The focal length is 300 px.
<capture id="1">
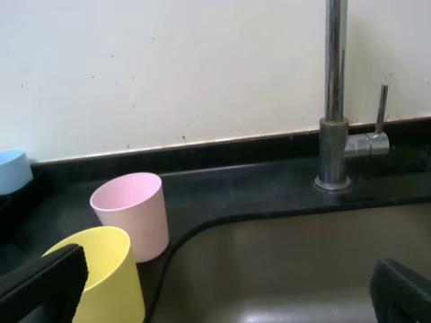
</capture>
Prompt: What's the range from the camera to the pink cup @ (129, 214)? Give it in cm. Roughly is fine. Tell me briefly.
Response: The depth is 30 centimetres.

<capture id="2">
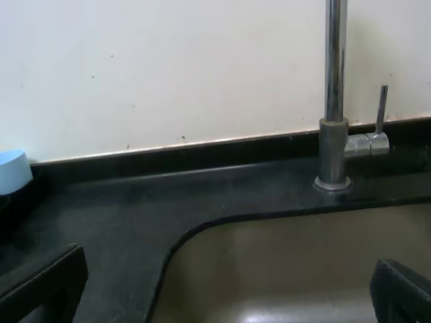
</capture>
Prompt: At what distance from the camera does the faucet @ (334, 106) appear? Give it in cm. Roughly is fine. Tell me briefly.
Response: The camera is 37 centimetres from the faucet @ (334, 106).

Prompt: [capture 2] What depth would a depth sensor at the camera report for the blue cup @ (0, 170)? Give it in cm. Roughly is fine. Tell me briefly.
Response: Estimated at 46 centimetres.

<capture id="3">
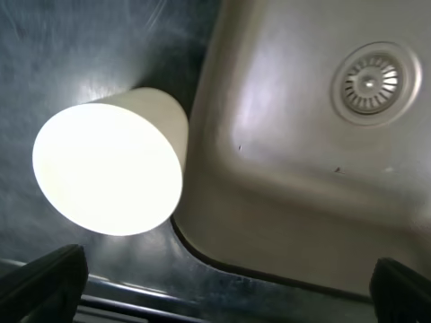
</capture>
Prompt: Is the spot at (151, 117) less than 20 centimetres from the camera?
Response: Yep

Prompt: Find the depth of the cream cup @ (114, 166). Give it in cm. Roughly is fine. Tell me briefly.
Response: About 14 centimetres.

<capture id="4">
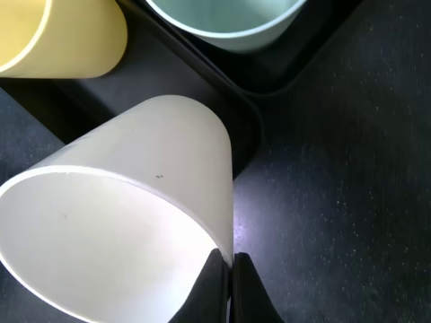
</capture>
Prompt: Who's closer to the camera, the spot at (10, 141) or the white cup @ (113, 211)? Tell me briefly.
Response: Going with the white cup @ (113, 211).

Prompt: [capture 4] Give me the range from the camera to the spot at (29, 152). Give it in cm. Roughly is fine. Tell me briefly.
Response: Around 22 centimetres.

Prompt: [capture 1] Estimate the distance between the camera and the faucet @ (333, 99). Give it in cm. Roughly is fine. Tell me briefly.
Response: About 37 centimetres from the camera.

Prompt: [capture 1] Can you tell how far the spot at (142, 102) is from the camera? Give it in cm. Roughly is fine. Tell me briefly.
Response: I'd say 49 centimetres.

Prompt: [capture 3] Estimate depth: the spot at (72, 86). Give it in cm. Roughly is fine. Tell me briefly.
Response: Depth: 22 centimetres.

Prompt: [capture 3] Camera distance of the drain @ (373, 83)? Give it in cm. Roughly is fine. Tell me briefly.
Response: Maybe 22 centimetres.

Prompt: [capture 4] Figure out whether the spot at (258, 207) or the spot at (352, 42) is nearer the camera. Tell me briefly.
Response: That would be the spot at (352, 42).

